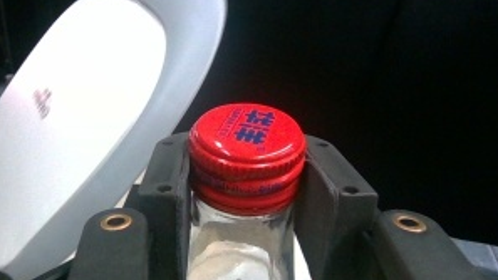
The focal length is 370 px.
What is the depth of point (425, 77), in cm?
110.9
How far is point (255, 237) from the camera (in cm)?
9.5
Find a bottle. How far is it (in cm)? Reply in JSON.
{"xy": [254, 279], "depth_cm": 9.5}
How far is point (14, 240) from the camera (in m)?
0.166
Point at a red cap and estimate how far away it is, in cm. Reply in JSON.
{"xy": [245, 138], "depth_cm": 9.2}
